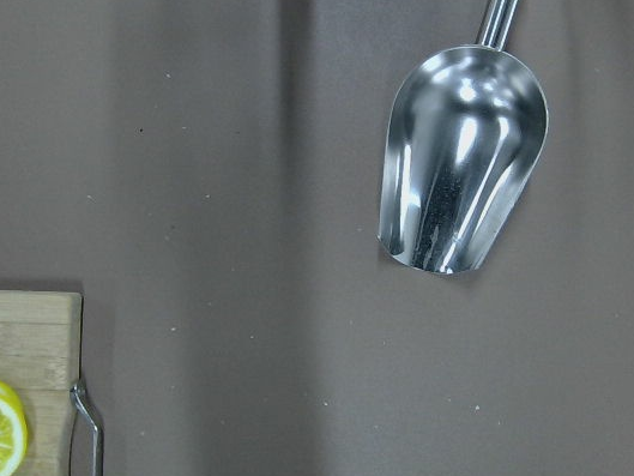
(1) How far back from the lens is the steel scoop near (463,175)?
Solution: 35.4 centimeters
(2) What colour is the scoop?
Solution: The scoop is shiny silver.
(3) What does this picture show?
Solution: It shows a metal scoop on a brownish-grey surface, with part of a wooden board and a cut citrus fruit at the left edge.
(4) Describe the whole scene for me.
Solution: A shiny metal scoop lies on a plain brownish-grey surface, with its handle running out of the top of the frame. At the lower left there's the corner of a wooden board with a metal handle on its side and part of a cut yellow citrus fruit on it. The rest of the surface is mostly bare apart from small specks.
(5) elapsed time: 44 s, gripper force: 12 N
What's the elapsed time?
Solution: The elapsed time is 44 s.
